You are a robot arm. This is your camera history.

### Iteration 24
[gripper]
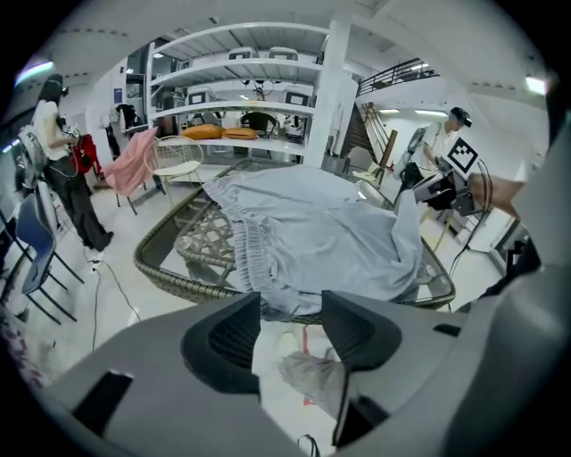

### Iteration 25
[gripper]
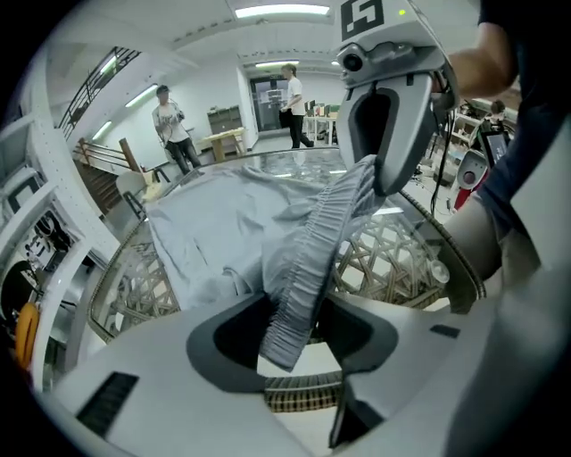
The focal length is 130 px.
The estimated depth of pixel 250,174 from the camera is 0.305 m.
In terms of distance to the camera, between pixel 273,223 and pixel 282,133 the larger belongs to pixel 282,133.
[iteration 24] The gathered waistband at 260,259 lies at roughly 0.163 m from the camera.
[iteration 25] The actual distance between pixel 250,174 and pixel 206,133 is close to 4.148 m.
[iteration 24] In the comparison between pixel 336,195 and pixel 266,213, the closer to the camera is pixel 266,213.
